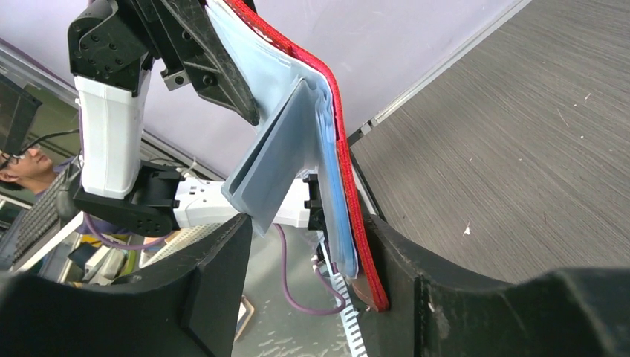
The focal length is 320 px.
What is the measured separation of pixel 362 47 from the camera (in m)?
0.676

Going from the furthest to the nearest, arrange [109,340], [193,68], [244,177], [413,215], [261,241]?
[261,241], [413,215], [193,68], [244,177], [109,340]

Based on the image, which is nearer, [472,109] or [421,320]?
[421,320]

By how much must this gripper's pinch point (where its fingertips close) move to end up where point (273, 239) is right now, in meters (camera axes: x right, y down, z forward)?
(-0.085, 0.112, 0.592)

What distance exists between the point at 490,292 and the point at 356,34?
0.693 metres

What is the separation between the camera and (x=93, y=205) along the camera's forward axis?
408mm

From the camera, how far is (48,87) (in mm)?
573

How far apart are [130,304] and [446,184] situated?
52.5 centimetres

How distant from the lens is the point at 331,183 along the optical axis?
0.129 m

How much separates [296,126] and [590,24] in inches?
23.36

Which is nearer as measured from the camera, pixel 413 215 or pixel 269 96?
pixel 269 96

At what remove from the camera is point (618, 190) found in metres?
0.364

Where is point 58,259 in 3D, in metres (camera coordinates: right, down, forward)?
(-2.674, 0.819, 3.361)

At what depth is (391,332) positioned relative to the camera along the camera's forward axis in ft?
0.321

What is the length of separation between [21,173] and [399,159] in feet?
5.253

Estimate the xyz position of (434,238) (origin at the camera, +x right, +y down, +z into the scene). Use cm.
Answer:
(18.7, 8.4, 48.3)

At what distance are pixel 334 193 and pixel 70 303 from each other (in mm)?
95

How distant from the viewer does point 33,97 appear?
0.464 m

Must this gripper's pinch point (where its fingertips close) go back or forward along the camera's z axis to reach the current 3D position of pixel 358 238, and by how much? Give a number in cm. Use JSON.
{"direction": "back", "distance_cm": 2.6}

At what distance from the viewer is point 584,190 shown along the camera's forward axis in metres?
0.385

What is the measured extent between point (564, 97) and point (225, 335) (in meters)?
0.553

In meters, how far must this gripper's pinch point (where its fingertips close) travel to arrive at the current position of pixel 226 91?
0.105

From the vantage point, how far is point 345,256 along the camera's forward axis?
127mm

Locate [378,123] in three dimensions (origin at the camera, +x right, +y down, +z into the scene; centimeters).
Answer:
(15.2, -13.4, 72.6)

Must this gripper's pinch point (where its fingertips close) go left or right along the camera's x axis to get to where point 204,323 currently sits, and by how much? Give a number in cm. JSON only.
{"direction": "left", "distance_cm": 2.5}

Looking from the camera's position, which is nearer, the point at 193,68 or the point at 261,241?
the point at 193,68

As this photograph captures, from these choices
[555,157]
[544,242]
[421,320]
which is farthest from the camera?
[555,157]
